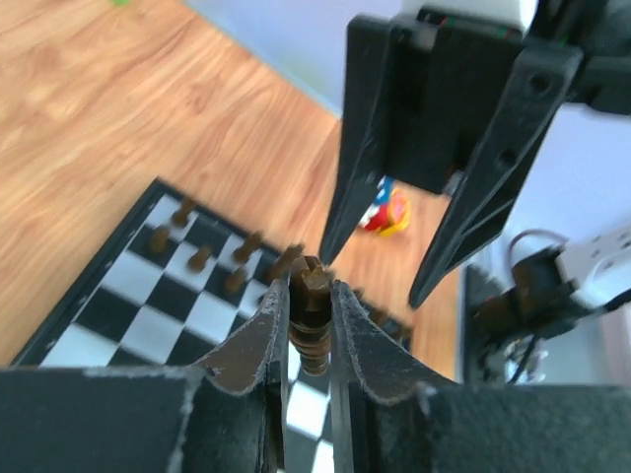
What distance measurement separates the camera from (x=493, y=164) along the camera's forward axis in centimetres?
18.9

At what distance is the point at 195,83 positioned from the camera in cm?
53.3

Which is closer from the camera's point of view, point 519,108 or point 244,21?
point 519,108

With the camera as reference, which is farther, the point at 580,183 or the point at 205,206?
the point at 580,183

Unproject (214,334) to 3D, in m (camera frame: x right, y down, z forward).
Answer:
(-0.083, 0.081, 0.352)

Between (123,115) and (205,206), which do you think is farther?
(123,115)

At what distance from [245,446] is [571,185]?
841 millimetres

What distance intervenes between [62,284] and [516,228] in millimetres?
745

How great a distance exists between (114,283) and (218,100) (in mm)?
297

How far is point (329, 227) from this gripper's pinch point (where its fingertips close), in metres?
0.07

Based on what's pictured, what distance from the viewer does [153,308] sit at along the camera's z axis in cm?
33.6

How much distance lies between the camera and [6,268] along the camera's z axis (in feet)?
1.03

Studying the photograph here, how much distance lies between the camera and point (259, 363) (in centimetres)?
8.0

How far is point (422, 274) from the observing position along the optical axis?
20.2 centimetres

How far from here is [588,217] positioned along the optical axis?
778 mm

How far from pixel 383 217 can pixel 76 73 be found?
37.4 centimetres

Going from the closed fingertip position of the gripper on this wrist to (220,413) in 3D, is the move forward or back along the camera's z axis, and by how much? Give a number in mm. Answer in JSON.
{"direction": "back", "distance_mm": 108}

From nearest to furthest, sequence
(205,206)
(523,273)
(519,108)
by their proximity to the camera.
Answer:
(519,108), (205,206), (523,273)

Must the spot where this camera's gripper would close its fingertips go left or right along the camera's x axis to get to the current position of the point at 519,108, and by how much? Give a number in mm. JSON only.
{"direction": "right", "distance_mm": 86}

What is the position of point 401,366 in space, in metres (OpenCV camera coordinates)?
(0.016, 0.024, 0.079)

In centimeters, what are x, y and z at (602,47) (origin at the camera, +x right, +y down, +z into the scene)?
(15.7, -10.3, 23.1)

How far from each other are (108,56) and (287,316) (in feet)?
1.57

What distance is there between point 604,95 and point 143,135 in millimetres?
404

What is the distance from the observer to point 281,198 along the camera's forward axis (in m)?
0.51

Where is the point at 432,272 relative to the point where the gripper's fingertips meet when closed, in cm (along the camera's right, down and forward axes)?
(5.5, -0.2, 5.0)

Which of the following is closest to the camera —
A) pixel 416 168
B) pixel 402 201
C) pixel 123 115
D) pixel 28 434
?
pixel 28 434

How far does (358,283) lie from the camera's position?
1.647 feet
